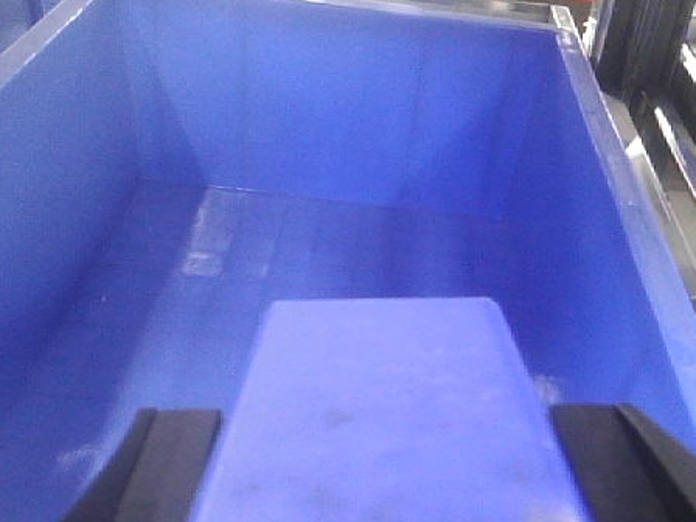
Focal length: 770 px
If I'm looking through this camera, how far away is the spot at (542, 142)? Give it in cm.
54.8 cm.
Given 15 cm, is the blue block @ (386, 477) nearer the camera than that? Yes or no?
Yes.
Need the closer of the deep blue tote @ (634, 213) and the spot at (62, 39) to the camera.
The deep blue tote @ (634, 213).
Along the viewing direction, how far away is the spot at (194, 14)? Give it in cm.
57.6 cm.
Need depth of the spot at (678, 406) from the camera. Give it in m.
0.280 m.
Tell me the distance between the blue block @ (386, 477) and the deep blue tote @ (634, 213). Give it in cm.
32.4 cm.
